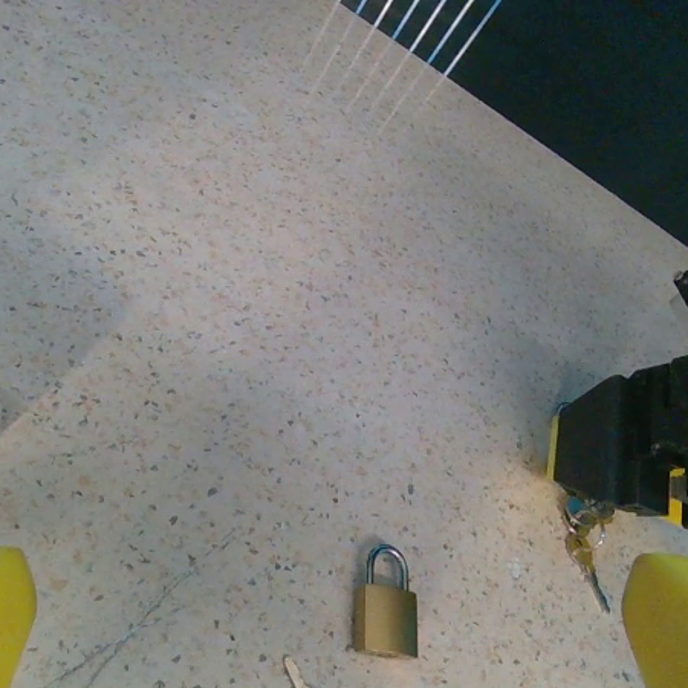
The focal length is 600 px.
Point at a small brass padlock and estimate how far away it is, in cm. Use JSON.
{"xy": [384, 633], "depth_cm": 22.1}
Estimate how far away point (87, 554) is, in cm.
19.7
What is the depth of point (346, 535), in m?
0.246
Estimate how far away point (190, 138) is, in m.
0.324
